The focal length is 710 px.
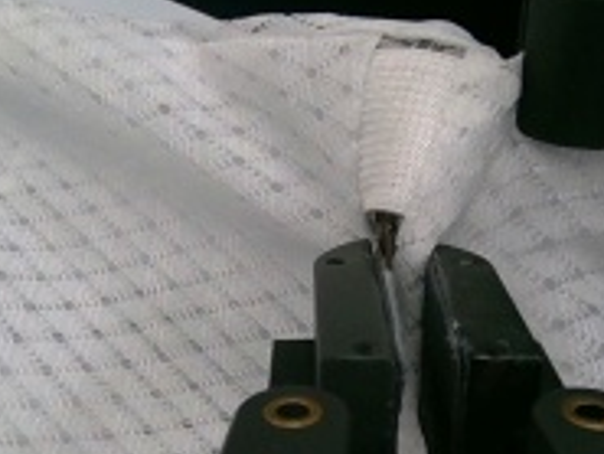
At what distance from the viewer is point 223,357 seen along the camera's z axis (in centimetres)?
14.2

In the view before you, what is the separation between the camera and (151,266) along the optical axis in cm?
15.1

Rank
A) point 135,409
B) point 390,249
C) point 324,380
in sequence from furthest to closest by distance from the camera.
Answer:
point 135,409 → point 390,249 → point 324,380

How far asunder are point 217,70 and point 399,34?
0.036 metres

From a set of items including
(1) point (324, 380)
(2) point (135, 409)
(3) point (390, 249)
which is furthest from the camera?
(2) point (135, 409)

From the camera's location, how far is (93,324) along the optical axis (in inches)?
5.77

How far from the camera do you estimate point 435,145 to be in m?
0.103

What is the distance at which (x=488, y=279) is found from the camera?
9.1 centimetres

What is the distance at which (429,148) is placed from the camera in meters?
0.103

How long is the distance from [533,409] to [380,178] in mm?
47

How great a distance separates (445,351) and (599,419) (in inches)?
0.73

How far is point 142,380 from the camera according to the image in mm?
142

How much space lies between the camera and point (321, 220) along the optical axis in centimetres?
12.5

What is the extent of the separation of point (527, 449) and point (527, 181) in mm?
55

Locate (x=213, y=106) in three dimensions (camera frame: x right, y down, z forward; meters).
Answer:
(-0.016, -0.021, 0.129)

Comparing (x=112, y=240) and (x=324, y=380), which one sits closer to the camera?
(x=324, y=380)

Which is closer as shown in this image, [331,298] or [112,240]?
[331,298]

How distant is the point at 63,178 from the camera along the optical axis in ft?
0.528

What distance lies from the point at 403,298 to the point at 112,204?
0.080 meters

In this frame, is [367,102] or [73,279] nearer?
[367,102]

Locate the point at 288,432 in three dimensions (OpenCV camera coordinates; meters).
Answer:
(-0.001, 0.020, 0.066)

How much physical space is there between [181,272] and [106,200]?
0.081 ft

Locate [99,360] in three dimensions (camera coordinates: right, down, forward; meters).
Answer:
(-0.041, 0.027, 0.143)
